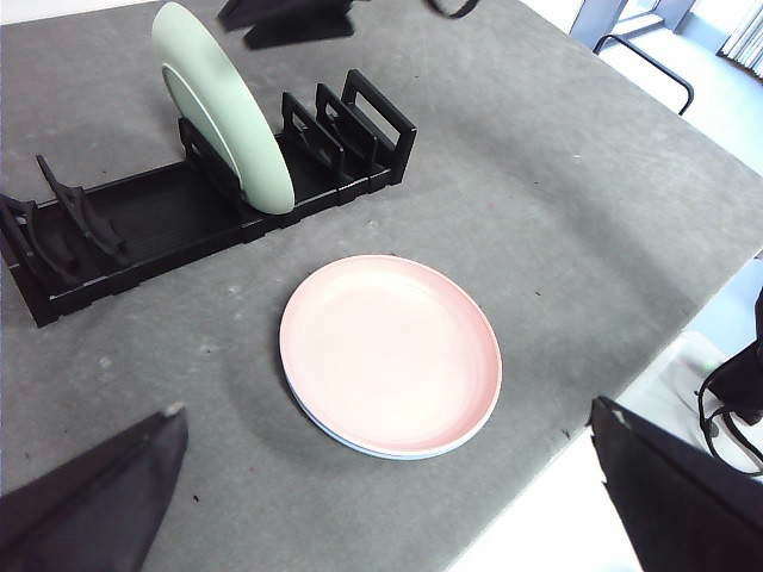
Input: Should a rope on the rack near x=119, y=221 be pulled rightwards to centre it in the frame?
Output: yes
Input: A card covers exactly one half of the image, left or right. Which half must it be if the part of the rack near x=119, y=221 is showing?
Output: right
